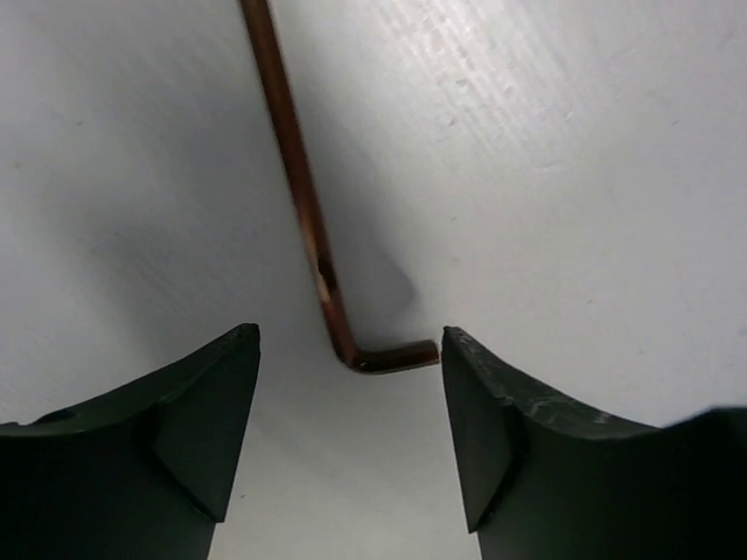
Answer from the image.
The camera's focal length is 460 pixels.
Is the tool tip left of the hex key seen at (x=418, y=355)? yep
find the forward offset of the hex key seen at (x=418, y=355) from the fingertips along the tool axis
Use a full sentence. The gripper's remaining advance to be level with the hex key seen at (x=418, y=355) is 1.3 centimeters.
